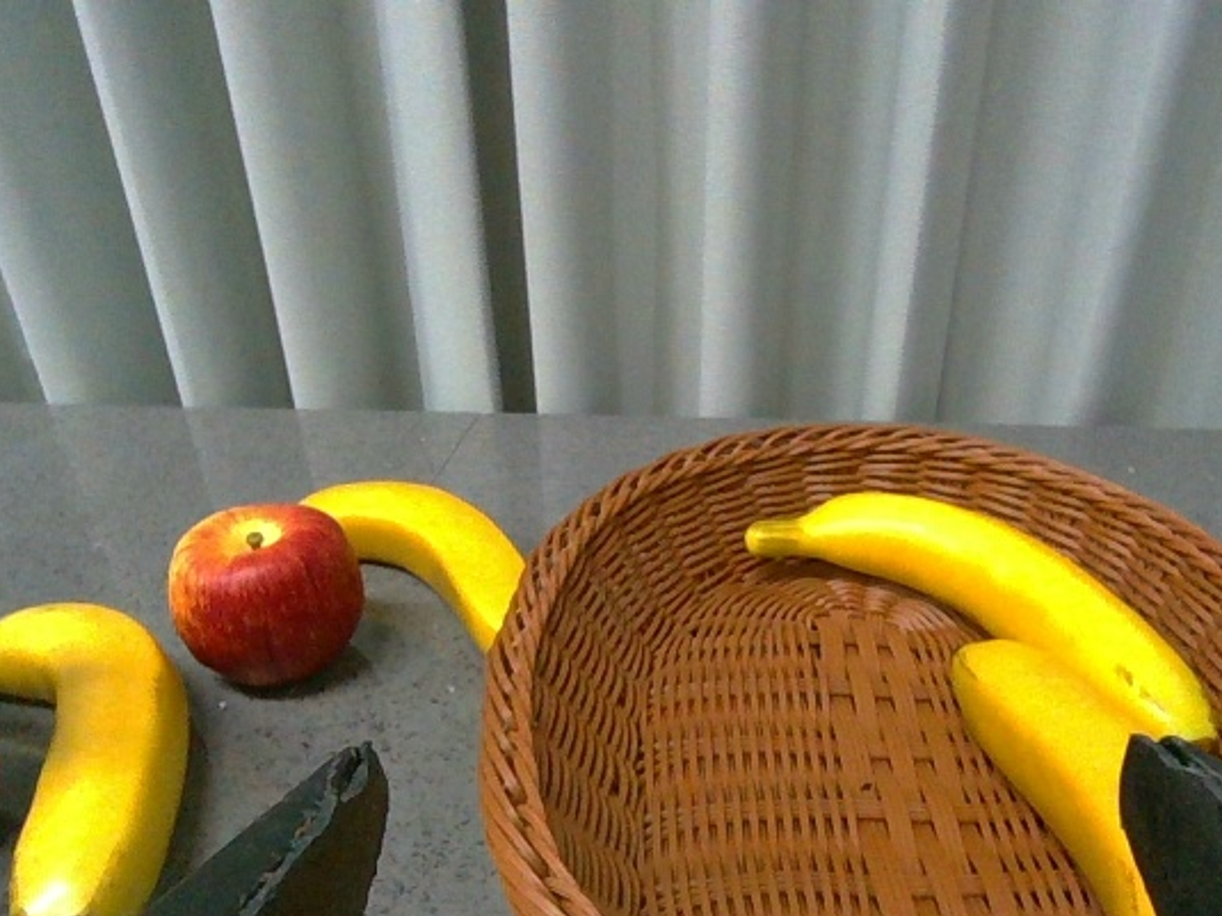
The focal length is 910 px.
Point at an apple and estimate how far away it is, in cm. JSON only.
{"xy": [268, 595], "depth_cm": 33.6}
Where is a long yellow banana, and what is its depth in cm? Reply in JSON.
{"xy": [94, 834], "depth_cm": 25.2}
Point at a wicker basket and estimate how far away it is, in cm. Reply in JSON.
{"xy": [770, 866], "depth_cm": 27.0}
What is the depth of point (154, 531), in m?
0.482
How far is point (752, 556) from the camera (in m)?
0.408
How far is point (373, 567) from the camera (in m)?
0.441
